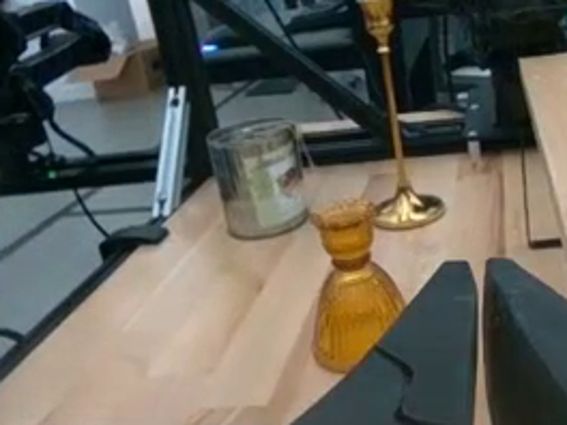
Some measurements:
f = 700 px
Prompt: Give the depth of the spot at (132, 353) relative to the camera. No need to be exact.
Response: Approx. 0.51 m

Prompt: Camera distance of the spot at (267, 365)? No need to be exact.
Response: Approx. 0.45 m

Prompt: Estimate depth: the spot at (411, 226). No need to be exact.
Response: Approx. 0.59 m

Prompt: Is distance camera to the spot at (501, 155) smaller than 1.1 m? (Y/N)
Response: Y

